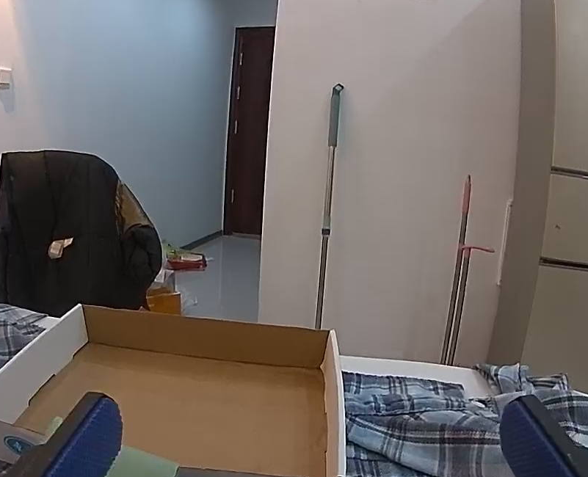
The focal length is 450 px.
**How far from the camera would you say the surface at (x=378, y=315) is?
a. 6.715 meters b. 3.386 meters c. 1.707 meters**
c. 1.707 meters

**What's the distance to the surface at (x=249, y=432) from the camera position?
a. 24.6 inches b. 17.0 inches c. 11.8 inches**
c. 11.8 inches

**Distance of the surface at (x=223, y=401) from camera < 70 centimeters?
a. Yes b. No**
a. Yes

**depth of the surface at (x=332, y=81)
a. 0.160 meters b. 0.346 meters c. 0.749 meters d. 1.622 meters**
d. 1.622 meters

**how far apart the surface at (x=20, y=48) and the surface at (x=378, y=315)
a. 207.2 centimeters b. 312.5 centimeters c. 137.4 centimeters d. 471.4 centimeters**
a. 207.2 centimeters

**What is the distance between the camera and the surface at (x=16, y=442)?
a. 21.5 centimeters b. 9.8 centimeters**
a. 21.5 centimeters

